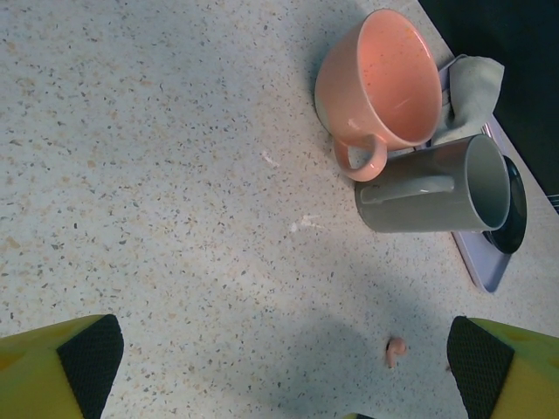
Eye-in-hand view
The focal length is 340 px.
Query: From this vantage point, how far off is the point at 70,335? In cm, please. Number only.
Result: 7.7
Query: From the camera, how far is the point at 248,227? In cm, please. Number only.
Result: 27.2
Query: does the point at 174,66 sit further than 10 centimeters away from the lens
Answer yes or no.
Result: Yes.
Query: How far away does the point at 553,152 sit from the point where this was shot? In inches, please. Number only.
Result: 23.6
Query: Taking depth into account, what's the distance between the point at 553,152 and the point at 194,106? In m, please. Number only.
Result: 0.650
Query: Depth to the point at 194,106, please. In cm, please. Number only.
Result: 25.6
